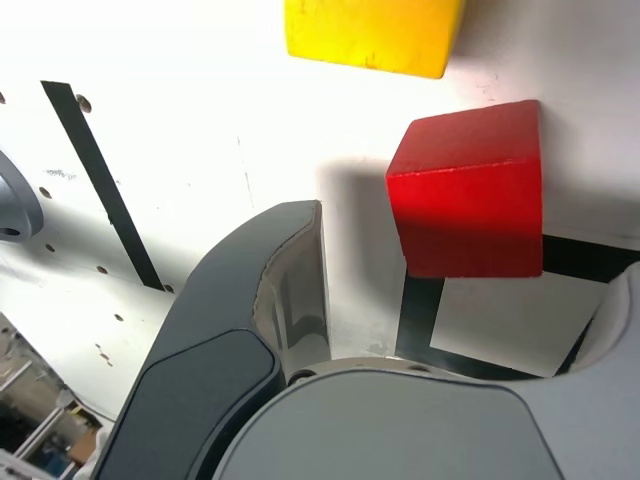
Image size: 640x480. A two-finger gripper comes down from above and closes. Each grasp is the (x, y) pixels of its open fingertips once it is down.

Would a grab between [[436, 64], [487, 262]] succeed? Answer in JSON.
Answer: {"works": true}

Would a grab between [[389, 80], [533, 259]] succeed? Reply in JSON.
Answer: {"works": true}

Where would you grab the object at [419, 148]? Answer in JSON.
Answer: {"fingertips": [[372, 200], [610, 145]]}

